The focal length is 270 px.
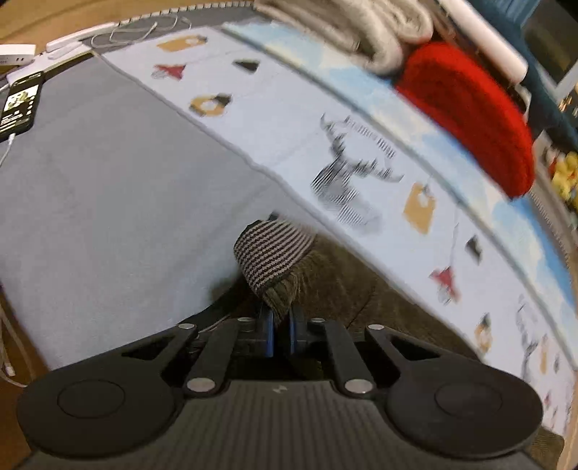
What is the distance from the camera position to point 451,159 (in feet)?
1.97

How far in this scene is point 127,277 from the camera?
22.6 cm

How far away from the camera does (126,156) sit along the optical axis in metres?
0.28

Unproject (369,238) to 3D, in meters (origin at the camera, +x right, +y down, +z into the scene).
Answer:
(0.120, -0.005, 0.360)

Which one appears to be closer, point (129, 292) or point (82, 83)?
point (129, 292)

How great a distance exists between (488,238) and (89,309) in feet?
2.46

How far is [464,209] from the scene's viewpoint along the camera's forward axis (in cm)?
51.5

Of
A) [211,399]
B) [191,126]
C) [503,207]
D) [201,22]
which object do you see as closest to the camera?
[211,399]

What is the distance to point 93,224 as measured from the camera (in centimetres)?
23.4

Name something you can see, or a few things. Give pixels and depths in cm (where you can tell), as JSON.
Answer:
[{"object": "white charger block", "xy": [14, 54]}, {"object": "grey bed sheet", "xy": [108, 188], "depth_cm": 25.7}, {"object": "phone", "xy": [20, 102]}, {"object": "pale blue blanket", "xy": [289, 119], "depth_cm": 42.1}, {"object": "white cable", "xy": [137, 30]}]

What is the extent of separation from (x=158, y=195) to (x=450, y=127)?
2.623ft

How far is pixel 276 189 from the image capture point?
13.34 inches

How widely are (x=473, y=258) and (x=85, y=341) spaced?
0.63 metres

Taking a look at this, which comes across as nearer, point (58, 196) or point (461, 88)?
point (58, 196)

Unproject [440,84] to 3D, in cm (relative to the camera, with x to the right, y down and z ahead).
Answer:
(44.8, -44.3, 56.7)

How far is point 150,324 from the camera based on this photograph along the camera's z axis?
0.22m

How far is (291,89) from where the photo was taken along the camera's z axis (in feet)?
1.56

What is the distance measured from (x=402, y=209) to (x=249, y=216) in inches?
10.36
